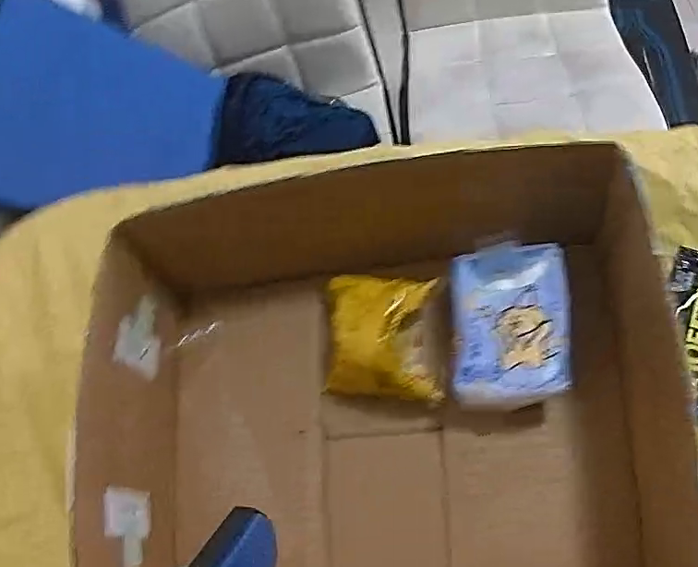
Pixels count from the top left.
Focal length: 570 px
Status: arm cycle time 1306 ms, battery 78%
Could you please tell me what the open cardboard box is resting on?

On a yellow cloth.

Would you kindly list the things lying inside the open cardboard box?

There is a shiny yellow packet and a light blue pack with an orange cartoon animal on it.

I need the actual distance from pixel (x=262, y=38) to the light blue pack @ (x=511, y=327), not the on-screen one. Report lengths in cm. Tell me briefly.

~73.9 centimetres

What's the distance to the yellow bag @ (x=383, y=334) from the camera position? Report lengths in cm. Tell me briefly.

Approximately 34.1 centimetres.

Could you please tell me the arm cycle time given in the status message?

The arm cycle time is 1306 ms.

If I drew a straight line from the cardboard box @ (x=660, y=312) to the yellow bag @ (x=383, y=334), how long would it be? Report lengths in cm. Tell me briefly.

Best guess: 16.3 centimetres.

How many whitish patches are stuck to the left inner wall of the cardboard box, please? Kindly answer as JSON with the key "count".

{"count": 2}

